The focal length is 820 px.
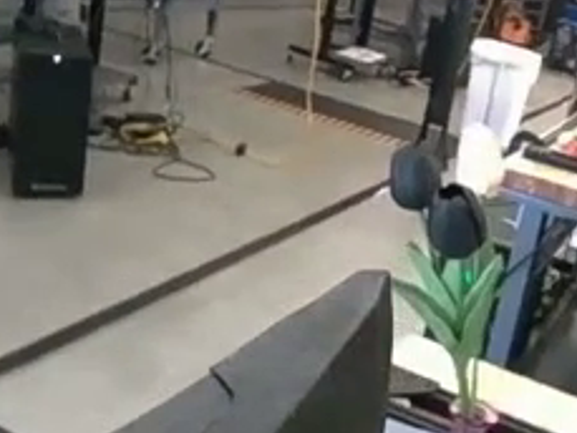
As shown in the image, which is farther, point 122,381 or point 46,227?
point 46,227

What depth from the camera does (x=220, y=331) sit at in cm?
264.6

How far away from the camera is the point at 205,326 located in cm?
266.6

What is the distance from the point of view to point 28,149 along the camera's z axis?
343.0 centimetres

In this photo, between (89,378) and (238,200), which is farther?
(238,200)

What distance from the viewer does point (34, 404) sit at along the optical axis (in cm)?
223.7

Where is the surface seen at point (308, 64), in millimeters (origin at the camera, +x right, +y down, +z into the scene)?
(158, -1105, 5999)

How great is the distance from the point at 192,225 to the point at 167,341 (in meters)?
0.87

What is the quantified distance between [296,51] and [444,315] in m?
5.74

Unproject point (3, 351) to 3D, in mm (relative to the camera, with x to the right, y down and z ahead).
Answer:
(-735, 355, 2438)

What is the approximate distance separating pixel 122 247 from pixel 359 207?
111.9 centimetres

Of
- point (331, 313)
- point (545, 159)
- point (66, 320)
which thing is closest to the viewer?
point (331, 313)

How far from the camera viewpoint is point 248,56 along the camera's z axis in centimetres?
587.9

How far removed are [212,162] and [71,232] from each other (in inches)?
39.82

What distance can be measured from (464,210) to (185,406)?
0.41m

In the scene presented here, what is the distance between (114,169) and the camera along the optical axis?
3810 mm

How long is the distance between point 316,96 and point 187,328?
9.732 ft

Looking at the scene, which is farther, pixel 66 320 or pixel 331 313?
pixel 66 320

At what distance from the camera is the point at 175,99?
493.8 cm

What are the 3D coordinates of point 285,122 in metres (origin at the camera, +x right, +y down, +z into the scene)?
(0.001, -0.548, 4.828)

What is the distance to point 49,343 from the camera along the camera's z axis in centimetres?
249.9

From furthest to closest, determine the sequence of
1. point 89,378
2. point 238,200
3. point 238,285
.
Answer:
point 238,200
point 238,285
point 89,378

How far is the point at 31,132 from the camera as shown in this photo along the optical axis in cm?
340.4
